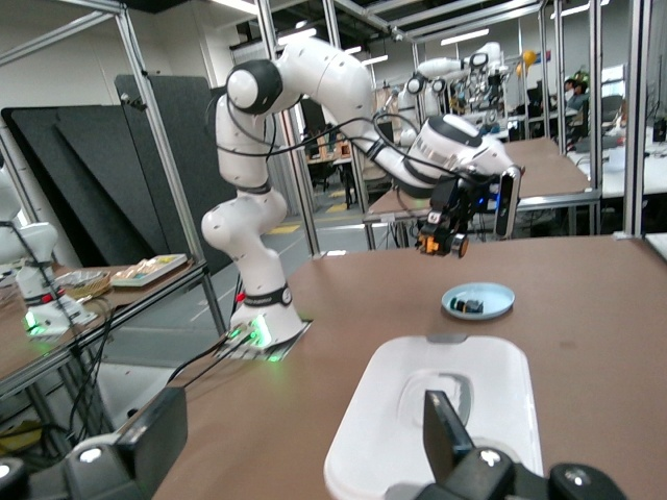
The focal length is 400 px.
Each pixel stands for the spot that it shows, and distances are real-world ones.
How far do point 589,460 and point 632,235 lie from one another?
0.997 m

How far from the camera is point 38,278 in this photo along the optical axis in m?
1.347

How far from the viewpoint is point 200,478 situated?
0.687m

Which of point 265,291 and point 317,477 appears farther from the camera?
point 265,291

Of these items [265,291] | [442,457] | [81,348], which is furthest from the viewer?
[81,348]

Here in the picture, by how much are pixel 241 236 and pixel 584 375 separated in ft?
2.503

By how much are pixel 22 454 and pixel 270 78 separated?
4.869 feet

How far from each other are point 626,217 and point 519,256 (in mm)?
361

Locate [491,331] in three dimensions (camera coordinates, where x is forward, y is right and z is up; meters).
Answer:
(0.944, 0.365, -0.188)

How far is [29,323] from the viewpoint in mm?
1396

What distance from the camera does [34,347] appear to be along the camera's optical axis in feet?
4.404

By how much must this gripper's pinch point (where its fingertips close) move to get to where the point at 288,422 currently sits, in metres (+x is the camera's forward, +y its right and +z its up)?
(0.618, -0.082, -0.272)

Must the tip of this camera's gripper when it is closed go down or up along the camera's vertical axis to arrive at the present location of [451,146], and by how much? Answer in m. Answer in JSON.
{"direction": "up", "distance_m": 0.229}

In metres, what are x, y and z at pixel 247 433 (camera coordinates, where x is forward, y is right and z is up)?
(0.772, -0.170, -0.350)

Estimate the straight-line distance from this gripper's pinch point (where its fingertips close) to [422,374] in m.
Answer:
0.446

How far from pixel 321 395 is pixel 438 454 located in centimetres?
75.6

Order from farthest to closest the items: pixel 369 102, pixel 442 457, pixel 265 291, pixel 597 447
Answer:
pixel 265 291 > pixel 369 102 > pixel 597 447 > pixel 442 457

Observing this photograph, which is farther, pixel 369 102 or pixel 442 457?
pixel 369 102

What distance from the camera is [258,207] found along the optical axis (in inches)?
39.31

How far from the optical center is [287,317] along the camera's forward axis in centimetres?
106.8

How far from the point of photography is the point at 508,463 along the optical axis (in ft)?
0.336

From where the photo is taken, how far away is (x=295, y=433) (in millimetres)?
747

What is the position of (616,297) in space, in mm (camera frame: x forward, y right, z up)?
(979, 687, -112)

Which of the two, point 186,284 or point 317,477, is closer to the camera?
point 317,477

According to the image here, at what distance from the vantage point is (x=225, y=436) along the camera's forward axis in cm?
77.4

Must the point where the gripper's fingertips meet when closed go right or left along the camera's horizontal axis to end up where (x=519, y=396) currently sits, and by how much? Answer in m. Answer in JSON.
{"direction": "right", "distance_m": 0.238}

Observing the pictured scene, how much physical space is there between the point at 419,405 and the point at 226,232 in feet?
1.953
